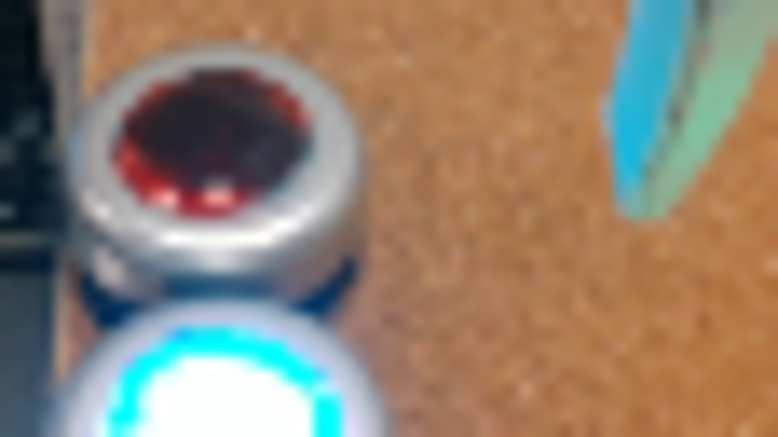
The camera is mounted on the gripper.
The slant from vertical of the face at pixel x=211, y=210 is 79 degrees.
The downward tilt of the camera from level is 52 degrees.
